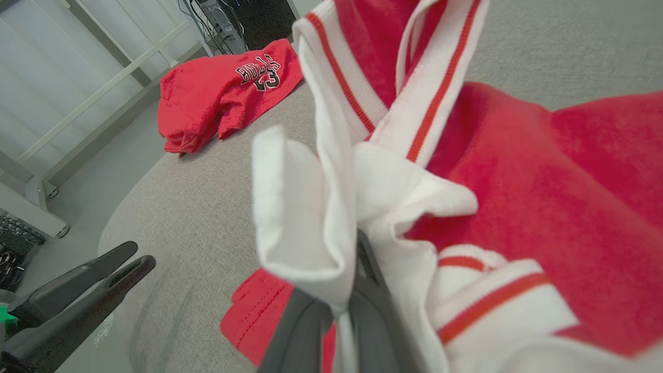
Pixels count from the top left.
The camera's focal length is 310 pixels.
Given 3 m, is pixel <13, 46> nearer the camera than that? Yes.
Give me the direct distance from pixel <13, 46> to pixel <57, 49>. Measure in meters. 0.21 m.
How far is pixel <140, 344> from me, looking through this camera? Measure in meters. 0.22 m.
